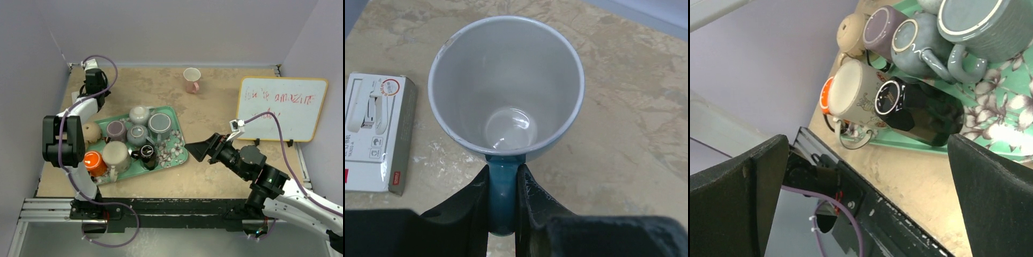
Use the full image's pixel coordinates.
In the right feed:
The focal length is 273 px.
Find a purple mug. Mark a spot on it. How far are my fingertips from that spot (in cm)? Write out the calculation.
Where the fingertips would meet: at (867, 139), depth ≈ 15.0 cm
Purple mug: at (882, 26), depth ≈ 46.3 cm
Forward = object depth - fingertip depth = 46.3 - 15.0 = 31.3 cm
Right of the fingertips ≈ 2.1 cm
Down from the fingertips ≈ -16.1 cm
Distance = √(forward² + right² + down²) = √(31.3² + 2.1² + (-16.1)²) = 35.3 cm
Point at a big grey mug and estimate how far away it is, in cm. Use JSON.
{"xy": [988, 10], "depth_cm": 30.2}
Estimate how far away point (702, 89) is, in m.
0.66
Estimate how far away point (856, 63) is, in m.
0.45
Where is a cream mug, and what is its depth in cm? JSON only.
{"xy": [854, 98], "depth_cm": 42.1}
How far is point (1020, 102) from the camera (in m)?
0.33
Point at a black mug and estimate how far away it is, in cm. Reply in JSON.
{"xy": [901, 104], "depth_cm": 33.1}
